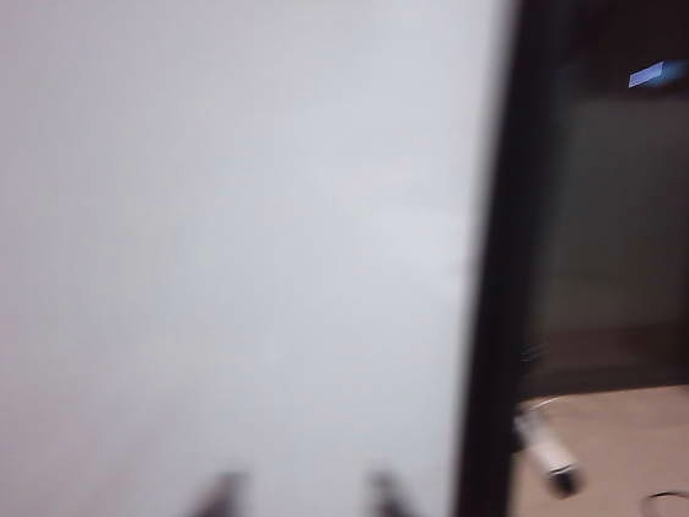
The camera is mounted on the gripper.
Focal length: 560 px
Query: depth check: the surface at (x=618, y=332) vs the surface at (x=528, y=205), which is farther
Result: surface at (x=618, y=332)
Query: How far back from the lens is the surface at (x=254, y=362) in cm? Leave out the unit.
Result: 34.0
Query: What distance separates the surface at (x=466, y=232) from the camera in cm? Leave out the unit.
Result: 33.6
